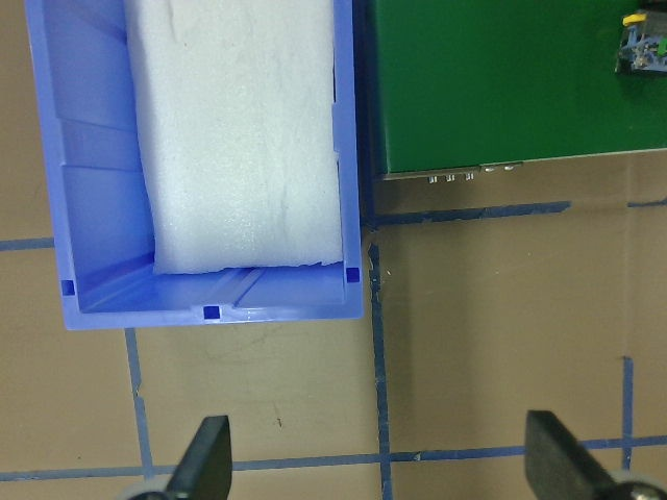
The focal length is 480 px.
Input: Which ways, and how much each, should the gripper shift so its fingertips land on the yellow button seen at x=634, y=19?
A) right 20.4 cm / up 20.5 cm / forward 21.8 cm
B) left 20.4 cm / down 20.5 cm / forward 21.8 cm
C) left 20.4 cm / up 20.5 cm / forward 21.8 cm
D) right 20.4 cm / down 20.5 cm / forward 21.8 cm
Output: A
